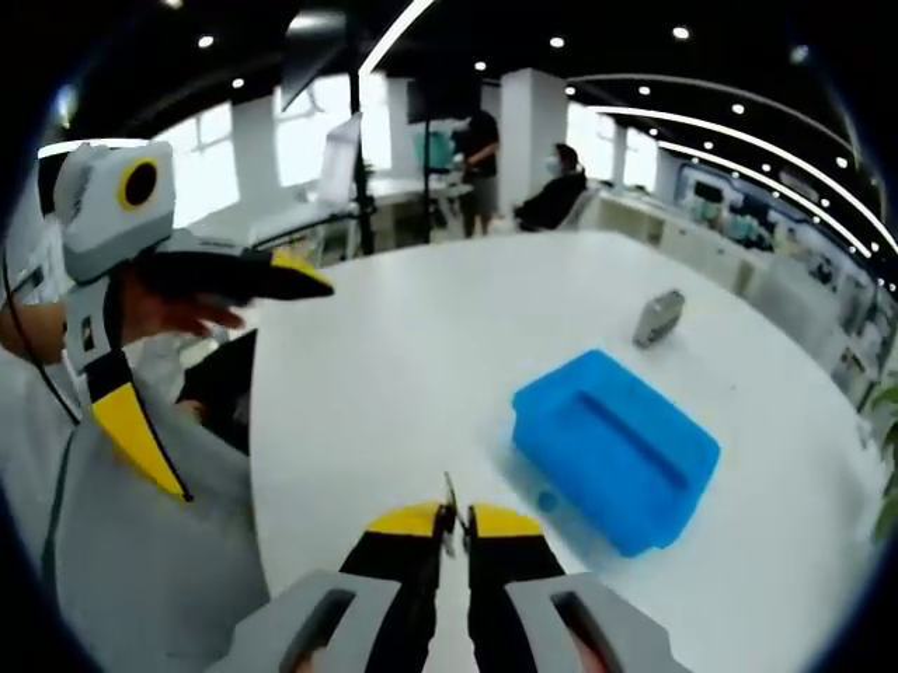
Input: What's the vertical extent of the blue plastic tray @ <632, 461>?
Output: 4.8 cm
